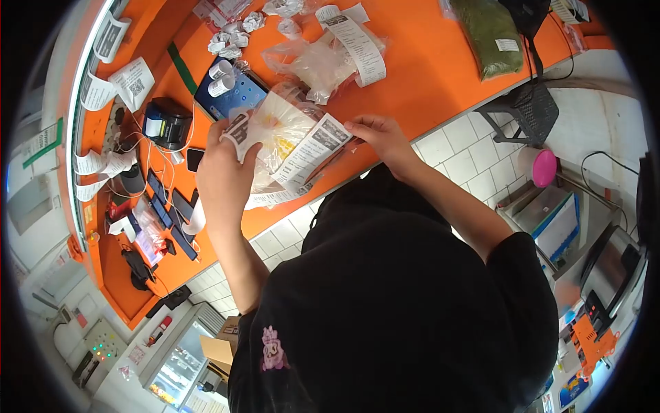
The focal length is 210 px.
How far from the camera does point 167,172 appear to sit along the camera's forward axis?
1.918ft

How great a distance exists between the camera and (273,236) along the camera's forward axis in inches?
62.26

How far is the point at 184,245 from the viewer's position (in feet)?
2.34

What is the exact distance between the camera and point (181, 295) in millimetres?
2169

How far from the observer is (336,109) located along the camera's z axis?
388mm

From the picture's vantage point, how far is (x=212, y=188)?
0.22 metres

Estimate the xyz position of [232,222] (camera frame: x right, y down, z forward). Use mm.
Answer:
(-123, 20, 240)

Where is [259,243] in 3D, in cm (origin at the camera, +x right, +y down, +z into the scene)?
(-57.6, 29.3, 159.1)

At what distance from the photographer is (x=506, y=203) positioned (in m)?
1.11

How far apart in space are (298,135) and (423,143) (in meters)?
1.04

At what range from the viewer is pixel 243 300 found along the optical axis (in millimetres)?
303

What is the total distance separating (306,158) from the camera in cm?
33.2

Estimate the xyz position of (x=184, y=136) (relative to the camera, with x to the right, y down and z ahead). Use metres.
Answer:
(-0.466, -0.220, 0.520)
